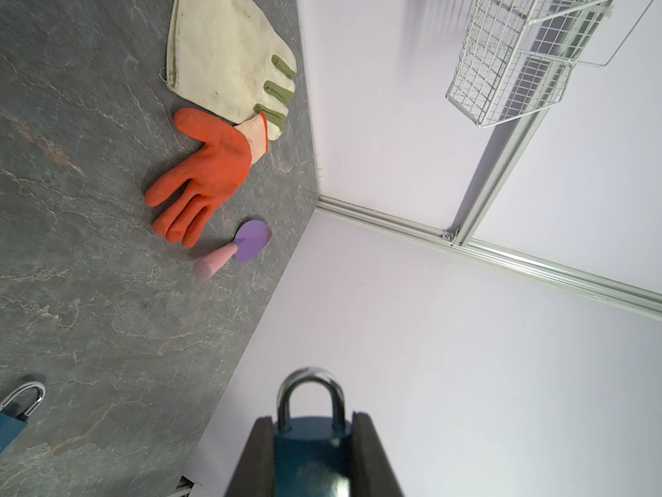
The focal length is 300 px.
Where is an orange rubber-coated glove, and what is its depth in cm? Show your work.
Position in the image: (205, 176)
Edge pixels: (175, 242), (220, 120)
Size in pixels = sqrt((220 - 175)^2 + (242 - 120)^2) = 130 px
Actual size: about 15.0 cm
Depth = focal length * actual size / size in pixels = 300 * 15.0 / 130 = 34.6 cm
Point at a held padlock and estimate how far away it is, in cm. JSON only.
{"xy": [312, 458], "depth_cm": 8.5}
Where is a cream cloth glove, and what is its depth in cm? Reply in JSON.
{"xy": [224, 60], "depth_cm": 35.3}
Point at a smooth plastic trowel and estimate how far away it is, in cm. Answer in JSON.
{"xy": [251, 241], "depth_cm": 53.6}
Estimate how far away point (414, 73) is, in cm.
52.0
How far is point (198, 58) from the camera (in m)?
0.319
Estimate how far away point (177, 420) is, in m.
0.506
